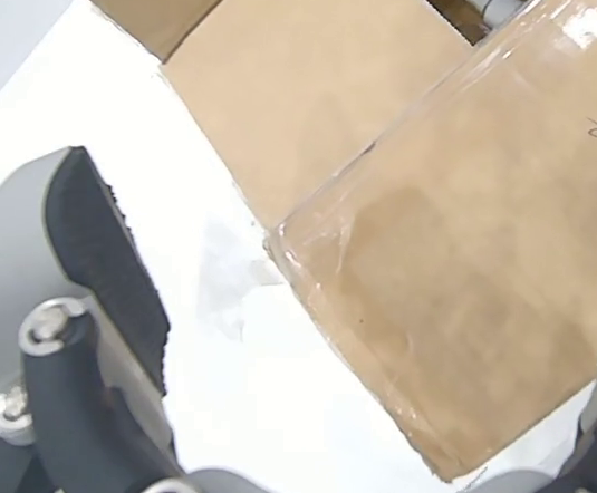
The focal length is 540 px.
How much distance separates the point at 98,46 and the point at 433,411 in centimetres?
48.5

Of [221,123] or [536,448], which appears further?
[536,448]

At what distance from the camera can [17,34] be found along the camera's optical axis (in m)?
1.528

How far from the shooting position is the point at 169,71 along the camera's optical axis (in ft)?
0.891

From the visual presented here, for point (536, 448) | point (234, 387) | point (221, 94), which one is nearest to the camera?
point (221, 94)

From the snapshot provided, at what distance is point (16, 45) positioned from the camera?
1526 millimetres

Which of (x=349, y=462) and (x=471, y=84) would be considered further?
(x=349, y=462)

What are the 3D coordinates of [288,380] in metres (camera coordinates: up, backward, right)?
(-0.098, -0.415, -0.006)

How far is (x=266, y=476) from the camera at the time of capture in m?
0.419

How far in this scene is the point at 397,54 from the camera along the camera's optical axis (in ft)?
0.694

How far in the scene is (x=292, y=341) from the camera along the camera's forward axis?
41.6 centimetres

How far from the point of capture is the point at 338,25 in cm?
22.7

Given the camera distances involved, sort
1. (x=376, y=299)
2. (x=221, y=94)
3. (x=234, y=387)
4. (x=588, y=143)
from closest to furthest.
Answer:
(x=588, y=143), (x=376, y=299), (x=221, y=94), (x=234, y=387)

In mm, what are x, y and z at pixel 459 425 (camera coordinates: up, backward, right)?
(-66, -202, 60)

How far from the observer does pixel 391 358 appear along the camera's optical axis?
0.690 feet

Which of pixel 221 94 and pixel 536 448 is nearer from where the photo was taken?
pixel 221 94

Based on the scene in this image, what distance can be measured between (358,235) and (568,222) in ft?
0.262

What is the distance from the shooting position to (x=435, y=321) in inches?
8.00

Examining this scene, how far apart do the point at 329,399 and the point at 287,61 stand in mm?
253

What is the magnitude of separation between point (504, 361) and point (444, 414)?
0.099 feet

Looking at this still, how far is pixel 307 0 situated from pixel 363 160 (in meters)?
0.086

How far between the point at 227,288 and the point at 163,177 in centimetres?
11.8

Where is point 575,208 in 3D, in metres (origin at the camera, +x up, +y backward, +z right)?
(0.013, -0.181, 0.099)
